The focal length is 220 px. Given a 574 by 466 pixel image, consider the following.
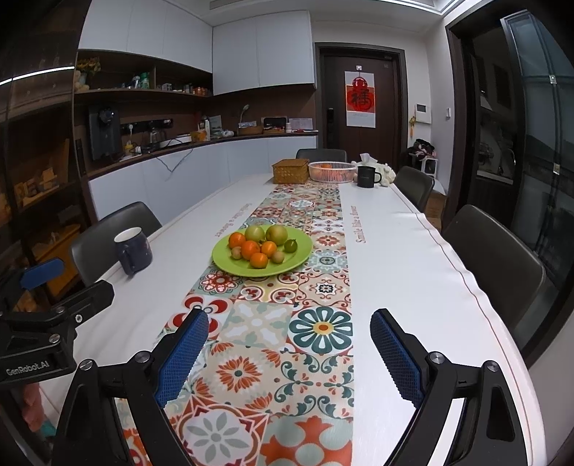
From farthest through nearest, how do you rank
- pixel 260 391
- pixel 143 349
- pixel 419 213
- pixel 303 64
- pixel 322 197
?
pixel 303 64 → pixel 322 197 → pixel 419 213 → pixel 143 349 → pixel 260 391

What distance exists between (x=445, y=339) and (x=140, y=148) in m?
1.949

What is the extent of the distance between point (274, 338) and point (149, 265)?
0.371 meters

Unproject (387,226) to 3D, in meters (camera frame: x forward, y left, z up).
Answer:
(0.595, -0.285, 0.022)

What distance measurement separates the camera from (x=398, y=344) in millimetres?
76

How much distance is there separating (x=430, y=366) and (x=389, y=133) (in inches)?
103.77

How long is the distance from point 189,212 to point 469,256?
35.33 inches

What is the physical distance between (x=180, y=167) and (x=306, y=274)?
4.510 feet

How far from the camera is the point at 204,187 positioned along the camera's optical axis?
1728 millimetres

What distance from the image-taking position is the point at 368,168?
0.957 meters

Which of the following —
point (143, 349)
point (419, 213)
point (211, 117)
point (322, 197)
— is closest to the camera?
point (143, 349)

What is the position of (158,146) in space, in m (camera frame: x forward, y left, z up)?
(1.395, 0.960, 0.661)

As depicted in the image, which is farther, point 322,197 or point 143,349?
point 322,197

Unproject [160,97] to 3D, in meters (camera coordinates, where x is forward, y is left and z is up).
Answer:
(1.428, 1.073, 1.171)

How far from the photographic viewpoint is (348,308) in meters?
0.326

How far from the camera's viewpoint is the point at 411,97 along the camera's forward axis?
69.67 inches

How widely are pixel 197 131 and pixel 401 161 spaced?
2.068 meters

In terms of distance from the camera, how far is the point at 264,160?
2096 millimetres

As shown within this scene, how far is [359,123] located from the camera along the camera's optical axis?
2.173 metres

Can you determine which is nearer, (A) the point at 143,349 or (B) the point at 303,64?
(A) the point at 143,349

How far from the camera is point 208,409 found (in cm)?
18.2

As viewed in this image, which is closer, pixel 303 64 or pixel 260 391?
pixel 260 391

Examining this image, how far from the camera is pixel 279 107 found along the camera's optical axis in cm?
209.6
